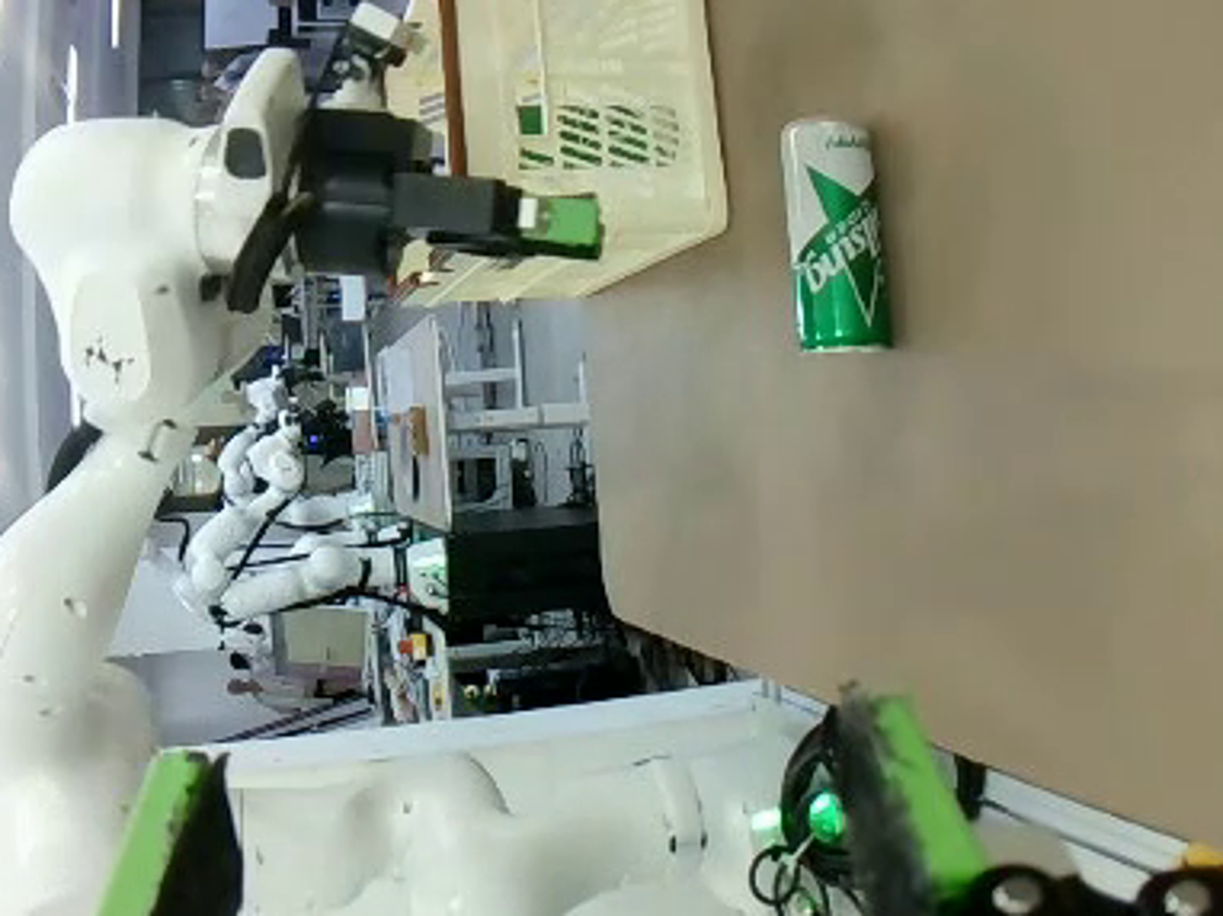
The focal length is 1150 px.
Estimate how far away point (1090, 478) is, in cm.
48.5
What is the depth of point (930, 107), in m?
0.58
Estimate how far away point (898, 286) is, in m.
0.63
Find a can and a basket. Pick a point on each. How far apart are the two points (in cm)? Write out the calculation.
Can: at (827, 155), depth ≈ 61.7 cm
Basket: at (571, 84), depth ≈ 80.0 cm
Difference in the image plane ≈ 16.7 cm
Depth difference = 80.0 − 61.7 = 18.3 cm
Distance = √(difference in the image plane² + depth difference²) = √(16.7² + 18.3²) = 24.8 cm
